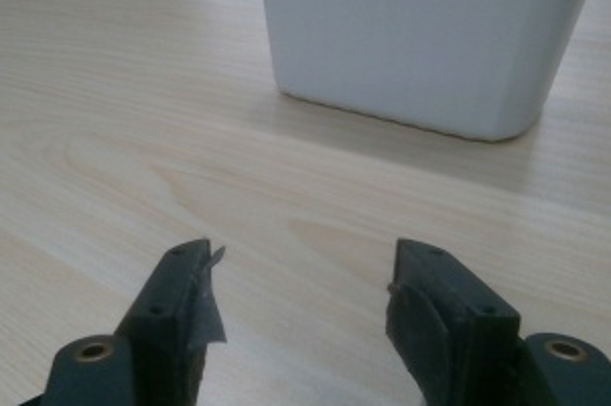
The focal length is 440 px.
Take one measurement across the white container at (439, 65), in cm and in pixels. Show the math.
Actual size ≈ 13.8 cm
Opposite edges: (275, 70), (555, 70)
Apparent size = 555 − 275 = 280 px
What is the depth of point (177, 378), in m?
0.07
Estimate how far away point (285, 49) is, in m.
0.24
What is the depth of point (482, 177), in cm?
19.3
